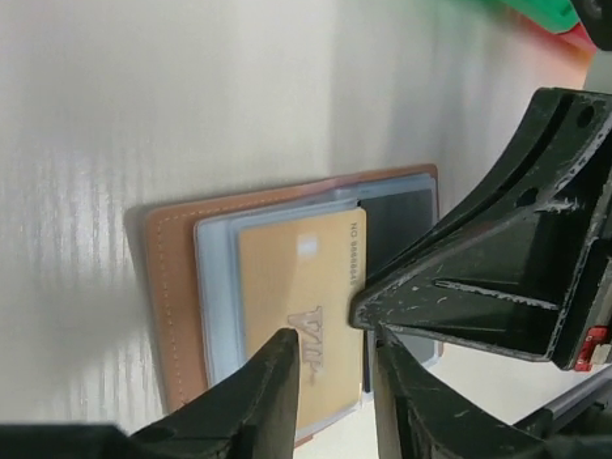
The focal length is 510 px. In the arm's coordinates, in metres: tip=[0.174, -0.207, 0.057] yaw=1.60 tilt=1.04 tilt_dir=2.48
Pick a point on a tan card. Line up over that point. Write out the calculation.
Tan card: pixel (302, 267)
Going straight down, the gripper lands at: (250, 319)
Gap right in the picture ≈ 0.020 m
Gap up in the picture ≈ 0.016 m
Picture right, in the arm's axes = (cos(yaw), sin(yaw)) = (cos(1.60), sin(1.60)) = (-0.029, 1.000)
Picture up, in the arm's axes = (-sin(yaw), cos(yaw)) = (-1.000, -0.029)
Move = gap right × picture right + gap up × picture up = 0.020 × (-0.029, 1.000) + 0.016 × (-1.000, -0.029) = (-0.017, 0.020) m
New position = tip + move = (0.174, -0.207) + (-0.017, 0.020) = (0.157, -0.187) m
Distance to move = √((-0.017)² + 0.020²) = 0.026 m
Lined up to begin with (within 0.02 m)? 0.026 ≥ 0.02, so no
